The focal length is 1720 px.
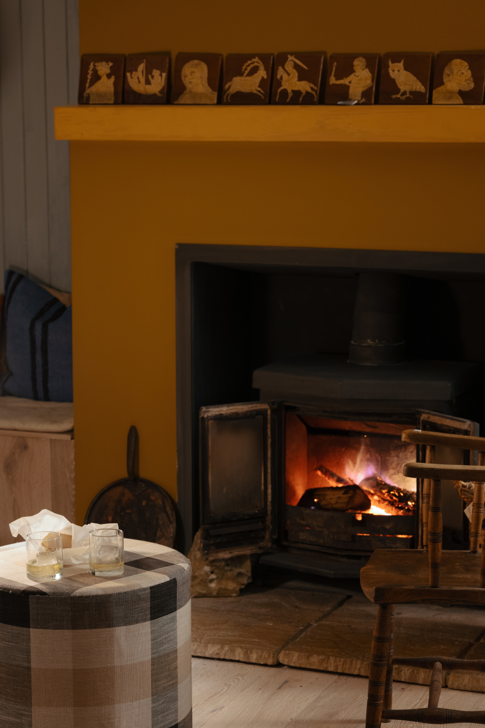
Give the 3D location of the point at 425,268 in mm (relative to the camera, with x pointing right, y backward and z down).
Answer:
(562, -5306, -294)

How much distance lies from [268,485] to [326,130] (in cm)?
140

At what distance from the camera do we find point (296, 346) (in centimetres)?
667

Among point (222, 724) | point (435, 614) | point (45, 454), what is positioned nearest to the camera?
point (222, 724)

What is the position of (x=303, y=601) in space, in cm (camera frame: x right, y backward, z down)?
(21, -580, 80)

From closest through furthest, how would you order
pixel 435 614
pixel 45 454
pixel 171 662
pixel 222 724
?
1. pixel 171 662
2. pixel 222 724
3. pixel 435 614
4. pixel 45 454

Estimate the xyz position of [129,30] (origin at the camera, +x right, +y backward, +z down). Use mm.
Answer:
(-380, -5772, -1115)

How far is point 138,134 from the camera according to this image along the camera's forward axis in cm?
562

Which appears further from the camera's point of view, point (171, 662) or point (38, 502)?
point (38, 502)

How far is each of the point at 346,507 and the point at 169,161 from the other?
1.34 m

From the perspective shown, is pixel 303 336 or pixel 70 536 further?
pixel 303 336

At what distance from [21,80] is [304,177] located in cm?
250

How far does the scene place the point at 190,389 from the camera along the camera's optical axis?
19.5 ft

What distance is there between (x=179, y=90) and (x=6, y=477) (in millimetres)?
1933

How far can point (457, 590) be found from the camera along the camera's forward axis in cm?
373

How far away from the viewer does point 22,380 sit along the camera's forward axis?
295 inches

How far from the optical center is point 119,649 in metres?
3.46

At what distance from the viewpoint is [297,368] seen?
5.94 m

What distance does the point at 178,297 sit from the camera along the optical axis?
5.91 m

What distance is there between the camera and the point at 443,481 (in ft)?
17.8

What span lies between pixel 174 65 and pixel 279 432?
1.32 meters

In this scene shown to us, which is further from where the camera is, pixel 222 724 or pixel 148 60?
pixel 148 60

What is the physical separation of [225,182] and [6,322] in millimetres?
2233
